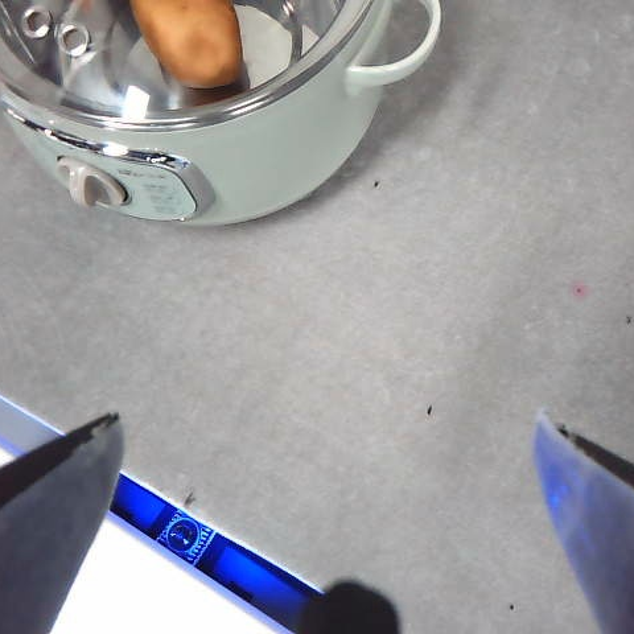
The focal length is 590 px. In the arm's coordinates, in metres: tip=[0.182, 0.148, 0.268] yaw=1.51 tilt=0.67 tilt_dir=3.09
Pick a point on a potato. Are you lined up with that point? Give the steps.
Potato: pixel (188, 37)
Going straight down, the gripper lands at: (336, 476)
Error right in the image: about -0.087 m
Error up in the image: about 0.232 m
Image right, in the arm's axes = (cos(yaw), sin(yaw)) = (cos(1.51), sin(1.51)) = (0.061, 0.998)
Image up, in the arm's axes = (-sin(yaw), cos(yaw)) = (-0.998, 0.061)
Move = error right * image right + error up * image up = -0.087 * (0.061, 0.998) + 0.232 * (-0.998, 0.061) = (-0.237, -0.073) m
New position = tip + move = (0.182, 0.148) + (-0.237, -0.073) = (-0.055, 0.075) m
Distance to move = sqrt((-0.237)^2 + (-0.073)^2) = 0.248 m
Lined up (within 0.02 m)? 0.248 >= 0.02, so no
